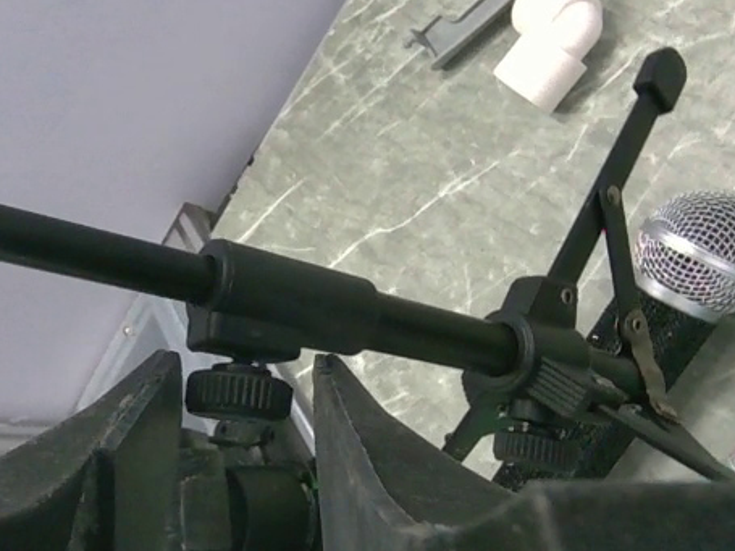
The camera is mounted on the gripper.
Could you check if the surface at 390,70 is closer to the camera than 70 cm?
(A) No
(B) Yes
(B) Yes
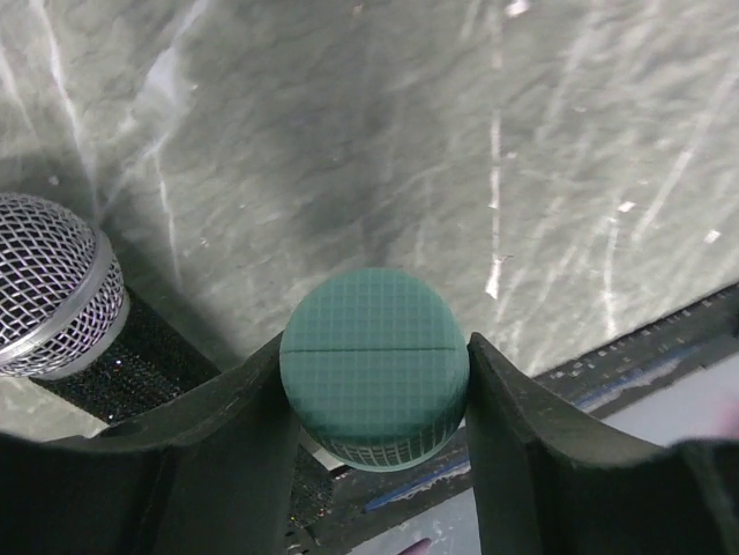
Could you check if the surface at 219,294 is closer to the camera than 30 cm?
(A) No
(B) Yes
(B) Yes
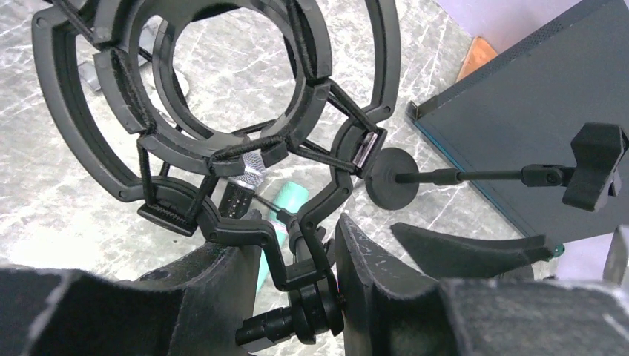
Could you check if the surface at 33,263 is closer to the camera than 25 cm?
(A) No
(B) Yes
(A) No
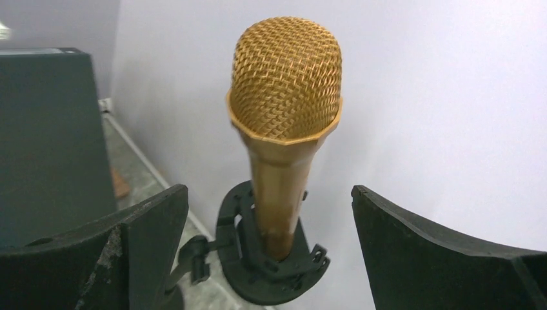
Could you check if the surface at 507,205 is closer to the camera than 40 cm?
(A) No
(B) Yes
(B) Yes
